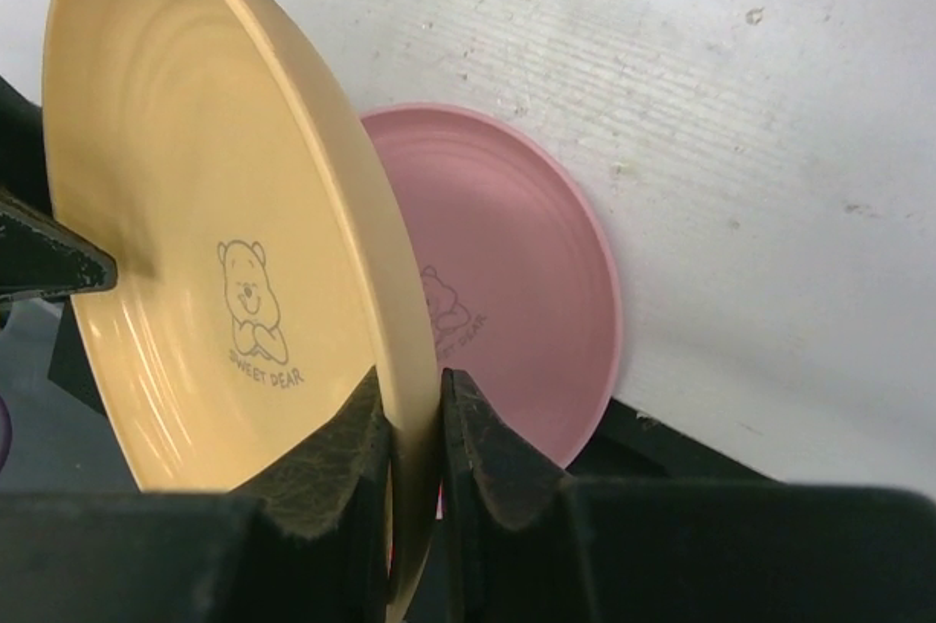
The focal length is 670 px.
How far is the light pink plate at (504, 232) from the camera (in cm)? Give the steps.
Physical span ≈ 16.1 cm
Edge pixels: (462, 109), (573, 458)
Span in pixels = sqrt((573 - 462)^2 + (458 - 109)^2) = 366 px
Distance = focal length * physical span / span in pixels = 670 * 16.1 / 366 = 29.5 cm
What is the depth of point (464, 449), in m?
0.093
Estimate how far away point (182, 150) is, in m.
0.198
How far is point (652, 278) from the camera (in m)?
0.300
